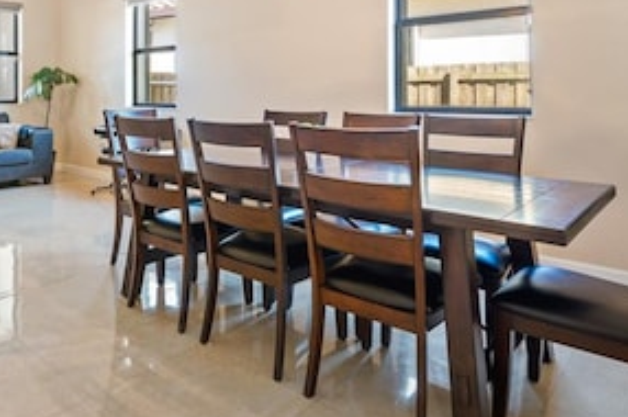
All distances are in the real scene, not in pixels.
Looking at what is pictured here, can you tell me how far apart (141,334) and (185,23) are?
11.9ft

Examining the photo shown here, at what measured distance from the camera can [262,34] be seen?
14.7 feet

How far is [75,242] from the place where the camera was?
353 centimetres

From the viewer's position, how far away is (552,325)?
182cm

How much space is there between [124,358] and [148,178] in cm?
80

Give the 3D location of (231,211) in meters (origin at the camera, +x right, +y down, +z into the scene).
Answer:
(-0.36, 0.00, 2.13)

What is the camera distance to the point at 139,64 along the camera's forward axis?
567cm

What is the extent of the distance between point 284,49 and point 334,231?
9.66ft

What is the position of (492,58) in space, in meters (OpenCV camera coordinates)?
(1.12, -1.04, 3.71)

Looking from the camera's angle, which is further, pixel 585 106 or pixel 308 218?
pixel 585 106

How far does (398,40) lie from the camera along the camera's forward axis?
394 centimetres

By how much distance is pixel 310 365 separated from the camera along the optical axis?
2024mm

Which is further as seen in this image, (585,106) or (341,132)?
(585,106)

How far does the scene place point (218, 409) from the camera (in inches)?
74.3

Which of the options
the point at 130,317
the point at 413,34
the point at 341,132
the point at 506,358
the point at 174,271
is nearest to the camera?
the point at 341,132

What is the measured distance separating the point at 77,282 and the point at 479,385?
6.84ft

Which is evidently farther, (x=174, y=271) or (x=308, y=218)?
(x=174, y=271)

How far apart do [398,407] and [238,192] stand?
3.06ft

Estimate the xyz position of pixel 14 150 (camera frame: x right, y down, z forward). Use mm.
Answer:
(-3391, -629, 5176)

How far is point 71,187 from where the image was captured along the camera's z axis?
5.50 meters

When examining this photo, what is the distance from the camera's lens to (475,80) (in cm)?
379

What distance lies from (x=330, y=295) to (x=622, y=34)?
246 cm

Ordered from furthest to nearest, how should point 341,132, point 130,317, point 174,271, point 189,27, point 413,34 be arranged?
1. point 189,27
2. point 413,34
3. point 174,271
4. point 130,317
5. point 341,132
